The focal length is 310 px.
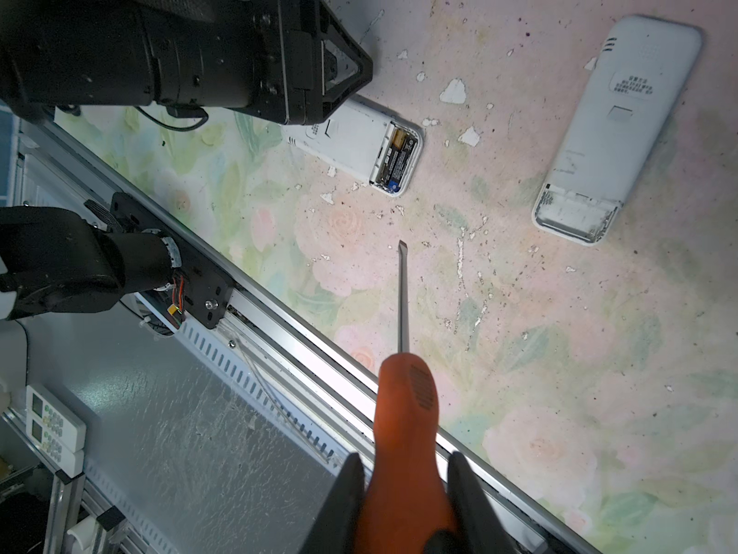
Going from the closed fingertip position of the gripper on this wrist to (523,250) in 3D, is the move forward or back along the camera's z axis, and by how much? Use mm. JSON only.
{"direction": "forward", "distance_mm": 155}

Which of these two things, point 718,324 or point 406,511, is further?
point 718,324

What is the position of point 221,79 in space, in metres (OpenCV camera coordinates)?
(-0.074, -0.094, 0.173)

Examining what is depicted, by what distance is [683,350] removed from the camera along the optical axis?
0.208 metres

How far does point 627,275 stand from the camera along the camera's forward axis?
21.8 cm

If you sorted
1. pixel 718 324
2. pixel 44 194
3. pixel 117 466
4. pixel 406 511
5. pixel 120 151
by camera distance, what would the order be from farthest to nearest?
pixel 117 466 → pixel 44 194 → pixel 120 151 → pixel 718 324 → pixel 406 511

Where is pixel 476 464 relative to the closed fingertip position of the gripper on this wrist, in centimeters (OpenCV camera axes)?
(9.7, 11.8, 19.8)

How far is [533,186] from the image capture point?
0.238 m

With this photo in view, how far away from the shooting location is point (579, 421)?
0.245 meters

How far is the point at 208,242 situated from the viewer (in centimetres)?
39.3

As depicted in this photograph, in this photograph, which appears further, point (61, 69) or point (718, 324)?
point (718, 324)

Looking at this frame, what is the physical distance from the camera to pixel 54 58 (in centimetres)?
13.1

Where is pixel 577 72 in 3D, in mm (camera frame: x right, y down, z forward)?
(151, -139, 217)

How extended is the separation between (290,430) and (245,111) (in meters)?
0.322

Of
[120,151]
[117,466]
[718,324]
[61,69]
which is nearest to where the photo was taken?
[61,69]

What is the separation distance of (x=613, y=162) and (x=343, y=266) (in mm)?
235

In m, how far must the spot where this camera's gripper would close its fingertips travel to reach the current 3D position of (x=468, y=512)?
0.028

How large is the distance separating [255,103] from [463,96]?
15.9 cm

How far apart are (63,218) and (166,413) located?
289mm

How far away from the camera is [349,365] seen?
1.098 feet

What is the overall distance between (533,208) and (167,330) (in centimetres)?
46.3

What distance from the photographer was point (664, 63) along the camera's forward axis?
7.24 inches

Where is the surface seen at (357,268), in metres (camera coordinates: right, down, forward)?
(-0.009, -0.006, 0.315)

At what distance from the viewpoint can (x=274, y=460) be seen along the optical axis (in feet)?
1.308

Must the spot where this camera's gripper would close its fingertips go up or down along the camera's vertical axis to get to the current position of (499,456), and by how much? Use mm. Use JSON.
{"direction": "down", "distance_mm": 105}

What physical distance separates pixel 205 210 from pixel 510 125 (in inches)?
13.24

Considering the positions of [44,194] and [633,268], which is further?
[44,194]
